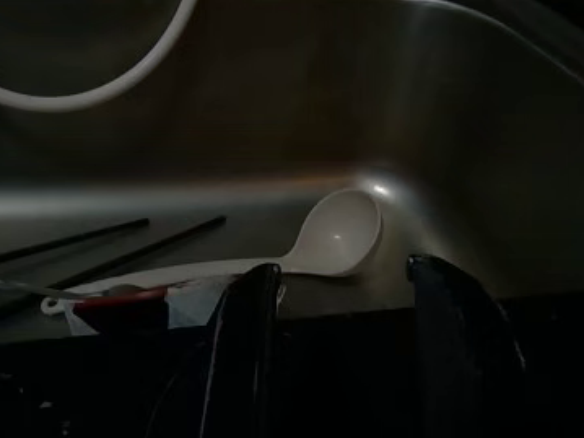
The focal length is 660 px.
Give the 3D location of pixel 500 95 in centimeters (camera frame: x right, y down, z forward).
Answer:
(14.6, -8.8, 46.0)

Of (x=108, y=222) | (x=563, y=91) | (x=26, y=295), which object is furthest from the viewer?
(x=108, y=222)

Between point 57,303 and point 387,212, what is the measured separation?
270mm

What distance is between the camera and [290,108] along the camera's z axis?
1.748 ft

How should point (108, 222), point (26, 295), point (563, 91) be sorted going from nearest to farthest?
point (563, 91)
point (26, 295)
point (108, 222)

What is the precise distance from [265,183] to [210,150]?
5.6cm

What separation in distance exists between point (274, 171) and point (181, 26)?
0.15 meters

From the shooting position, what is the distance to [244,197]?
0.56m

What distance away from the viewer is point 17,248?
0.50 meters

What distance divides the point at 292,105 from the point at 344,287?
0.15 m

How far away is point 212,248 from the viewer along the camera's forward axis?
53.0cm

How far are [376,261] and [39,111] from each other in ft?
0.89

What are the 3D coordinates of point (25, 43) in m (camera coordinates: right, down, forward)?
(-0.191, -0.125, 0.461)

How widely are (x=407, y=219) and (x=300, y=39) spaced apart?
0.561ft

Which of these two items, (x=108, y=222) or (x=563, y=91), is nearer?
(x=563, y=91)

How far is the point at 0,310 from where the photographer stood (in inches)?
17.83

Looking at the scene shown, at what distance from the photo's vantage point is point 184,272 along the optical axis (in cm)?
47.5

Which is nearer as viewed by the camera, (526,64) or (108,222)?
(526,64)

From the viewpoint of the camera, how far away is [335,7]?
0.49 meters

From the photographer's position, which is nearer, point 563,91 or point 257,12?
point 563,91

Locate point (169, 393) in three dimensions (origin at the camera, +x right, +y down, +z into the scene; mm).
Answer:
(-13, 18, 69)

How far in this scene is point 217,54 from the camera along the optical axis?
19.46 inches

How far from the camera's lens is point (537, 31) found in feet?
1.44
